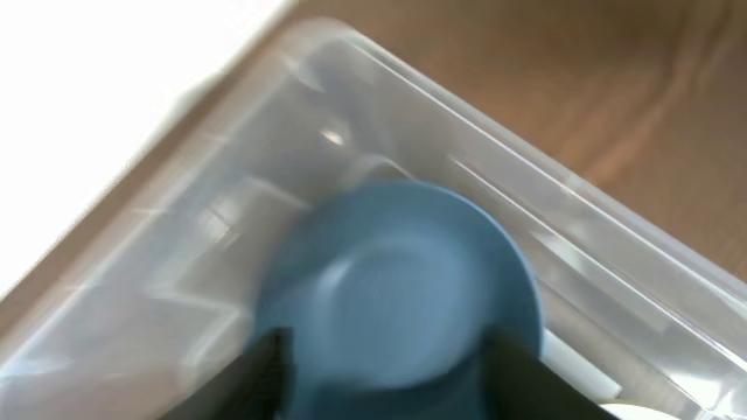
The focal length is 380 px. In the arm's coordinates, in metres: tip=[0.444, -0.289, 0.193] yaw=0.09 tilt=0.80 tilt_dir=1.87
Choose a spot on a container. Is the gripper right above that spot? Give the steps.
Container: at (333, 120)
Going straight down, the gripper lands at: (428, 339)
Offset right in the image: about -0.051 m
Offset up in the image: about 0.135 m
Image right, in the arm's axes = (cos(yaw), sin(yaw)) = (cos(0.09), sin(0.09)) = (0.996, 0.090)
Image up, in the arm's axes = (-sin(yaw), cos(yaw)) = (-0.090, 0.996)
Move = offset right * image right + offset up * image up = -0.051 * (0.996, 0.090) + 0.135 * (-0.090, 0.996) = (-0.063, 0.130) m
Goal = tip + move = (0.444, -0.289) + (-0.063, 0.130) = (0.381, -0.159) m
Distance to move = sqrt((-0.063)^2 + 0.130^2) = 0.144 m
Lined up (within 0.02 m)? 0.144 >= 0.02, so no
